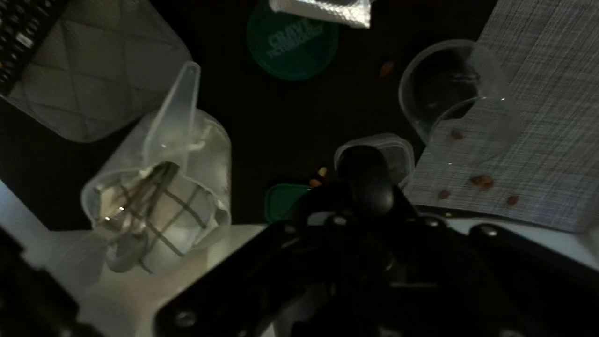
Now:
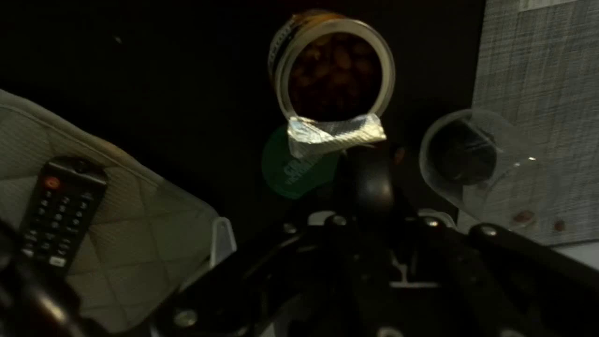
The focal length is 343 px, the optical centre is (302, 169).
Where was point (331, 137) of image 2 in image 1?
[312, 1]
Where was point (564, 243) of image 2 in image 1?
[506, 220]
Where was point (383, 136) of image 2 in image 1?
[367, 25]
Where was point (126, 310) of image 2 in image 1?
[86, 122]
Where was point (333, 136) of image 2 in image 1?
[315, 1]
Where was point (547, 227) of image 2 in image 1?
[500, 198]
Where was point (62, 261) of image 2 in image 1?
[30, 42]
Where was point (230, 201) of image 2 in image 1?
[208, 51]
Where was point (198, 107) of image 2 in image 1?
out of view
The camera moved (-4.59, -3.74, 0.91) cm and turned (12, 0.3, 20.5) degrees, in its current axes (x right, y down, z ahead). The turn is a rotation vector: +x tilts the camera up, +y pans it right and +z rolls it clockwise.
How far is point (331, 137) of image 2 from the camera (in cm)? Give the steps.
In image 1: (312, 1)
Lens distortion: small
With the camera's turn undone = (312, 1) rotated by (-12, -0.3, -20.5) degrees = (267, 88)
Parallax in x = 267 - 331 = -64 px
Pixels from centre = 267 - 302 = -35 px
Depth = (focal length * move right - pixels from centre * move ahead) / parallax = (343 * (-4.59) - (-35) * 0.91) / (-64) = (-1574.37 - (-31.85)) / (-64) = -1542.52 / (-64) = 24.1 cm
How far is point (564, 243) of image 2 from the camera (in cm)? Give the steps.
In image 1: (506, 220)
Lens distortion: small
With the camera's turn undone = (506, 220) rotated by (-12, -0.3, -20.5) degrees = (528, 216)
Parallax in x = 528 - 564 = -36 px
Pixels from centre = 528 - 302 = 226 px
Depth = (focal length * move right - pixels from centre * move ahead) / parallax = (343 * (-4.59) - 226 * 0.91) / (-36) = (-1574.37 - 205.66) / (-36) = -1780.03 / (-36) = 49.4 cm
